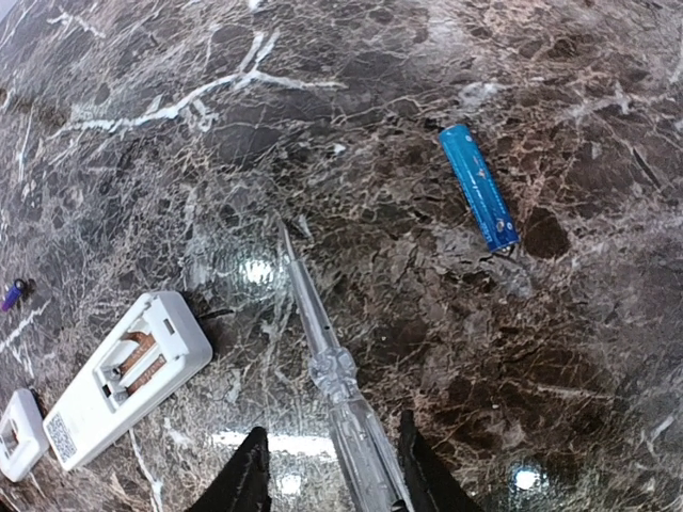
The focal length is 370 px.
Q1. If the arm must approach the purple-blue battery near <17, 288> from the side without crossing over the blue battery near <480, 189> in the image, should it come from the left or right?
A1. Left

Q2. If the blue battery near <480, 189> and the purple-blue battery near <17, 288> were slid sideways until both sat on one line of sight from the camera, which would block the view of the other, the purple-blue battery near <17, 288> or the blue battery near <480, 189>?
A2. The blue battery

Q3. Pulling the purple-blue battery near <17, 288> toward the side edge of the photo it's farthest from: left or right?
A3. Right

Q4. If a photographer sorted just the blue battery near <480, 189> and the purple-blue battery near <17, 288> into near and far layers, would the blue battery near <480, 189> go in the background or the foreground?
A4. The foreground

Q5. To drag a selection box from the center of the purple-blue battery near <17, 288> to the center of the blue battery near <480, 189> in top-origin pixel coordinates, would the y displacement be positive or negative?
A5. Negative

